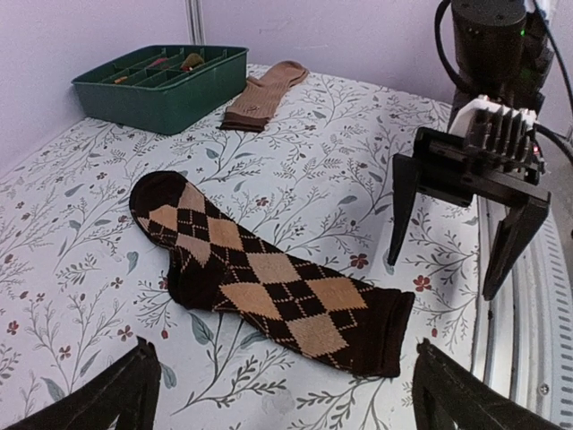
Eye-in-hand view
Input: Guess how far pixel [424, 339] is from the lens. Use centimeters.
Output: 21.2 cm
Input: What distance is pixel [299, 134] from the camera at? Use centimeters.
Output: 43.7 cm
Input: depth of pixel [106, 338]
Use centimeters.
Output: 21.0 cm
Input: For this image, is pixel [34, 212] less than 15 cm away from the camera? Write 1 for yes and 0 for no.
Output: 0
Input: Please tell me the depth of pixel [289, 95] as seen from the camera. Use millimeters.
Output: 550 mm
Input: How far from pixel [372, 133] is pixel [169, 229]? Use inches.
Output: 12.8 in
